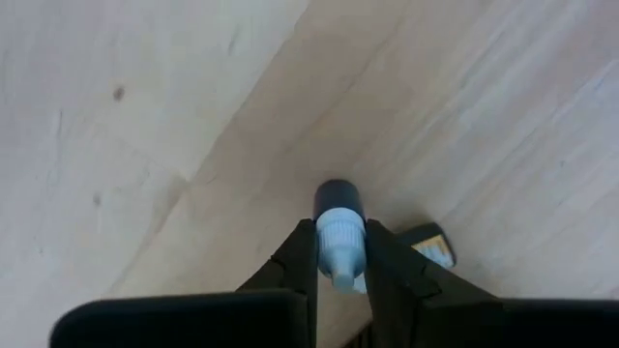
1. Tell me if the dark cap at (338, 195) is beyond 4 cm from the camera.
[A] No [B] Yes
B
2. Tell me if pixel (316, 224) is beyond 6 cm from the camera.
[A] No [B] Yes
B
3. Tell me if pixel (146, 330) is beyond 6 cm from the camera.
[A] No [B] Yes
A
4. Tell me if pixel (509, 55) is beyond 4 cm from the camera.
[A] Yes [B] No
A
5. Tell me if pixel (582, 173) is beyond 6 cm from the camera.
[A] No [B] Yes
B
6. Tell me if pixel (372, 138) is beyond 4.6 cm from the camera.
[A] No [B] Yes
B
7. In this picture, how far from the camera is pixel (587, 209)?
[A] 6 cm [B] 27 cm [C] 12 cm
C
